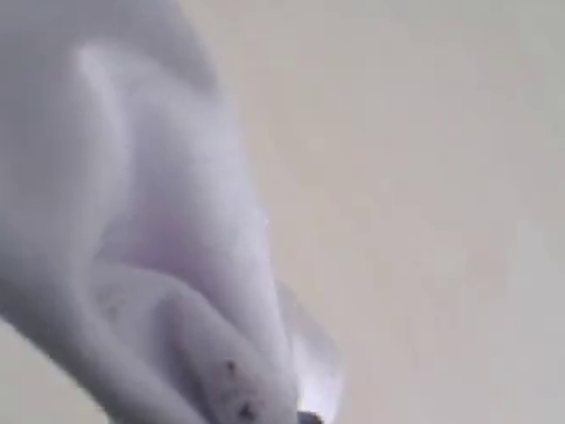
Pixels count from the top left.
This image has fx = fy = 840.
Taking depth into account, what's the distance between the spot at [481, 371] and the spot at [352, 412]? Report lengths in inches. -> Around 2.1in
Taking depth into account, what's the distance between the spot at [538, 387] and the spot at [327, 387]? Report lengths in inches. -> Around 3.4in
Taking depth into account, what's the distance between the spot at [296, 18] and the spot at [531, 54]? Report lengths in inches. -> Around 3.6in
How far back from the lens is the spot at [352, 412]? Report lengths in inches. -> Around 12.5in
distance from camera to the spot at [296, 18]? Report lengths in inches. -> Around 11.9in
Camera-to-spot at [481, 371] range? Report lengths in inches. -> Around 12.9in
How far away does the spot at [327, 387] sit from the point where this was shot? Report lengths in inches. -> Around 12.2in
camera to the spot at [239, 103] distance pls
Report lengths in inches. -> Around 11.8in
